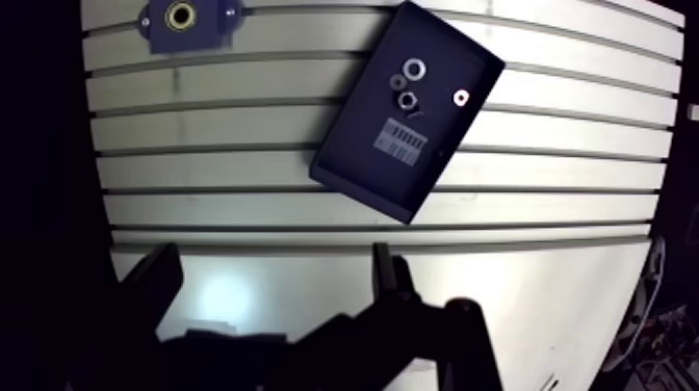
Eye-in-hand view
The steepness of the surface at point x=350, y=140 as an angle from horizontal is 3 degrees.
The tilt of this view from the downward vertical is 19 degrees.
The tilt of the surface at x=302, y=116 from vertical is 90 degrees.
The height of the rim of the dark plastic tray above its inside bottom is 2.2 cm.
